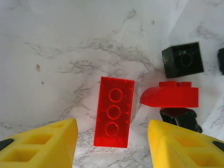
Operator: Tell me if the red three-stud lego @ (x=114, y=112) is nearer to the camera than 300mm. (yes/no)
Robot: yes
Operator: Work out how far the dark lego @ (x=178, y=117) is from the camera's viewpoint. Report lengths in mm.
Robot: 124
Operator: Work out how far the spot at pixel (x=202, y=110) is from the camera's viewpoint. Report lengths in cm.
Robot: 16.3
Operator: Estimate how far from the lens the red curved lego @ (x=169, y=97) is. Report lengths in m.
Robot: 0.123
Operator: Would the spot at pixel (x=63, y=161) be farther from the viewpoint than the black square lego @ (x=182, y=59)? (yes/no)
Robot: no
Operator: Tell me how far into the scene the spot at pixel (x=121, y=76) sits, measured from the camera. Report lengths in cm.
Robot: 15.1
